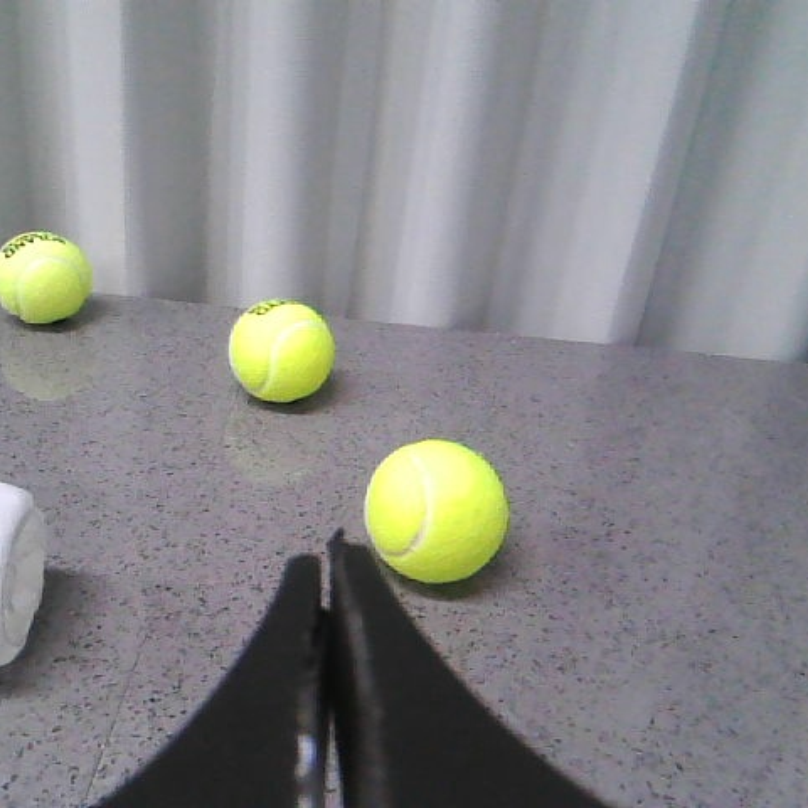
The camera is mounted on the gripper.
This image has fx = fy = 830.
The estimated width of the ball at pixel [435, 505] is 6.5 cm.
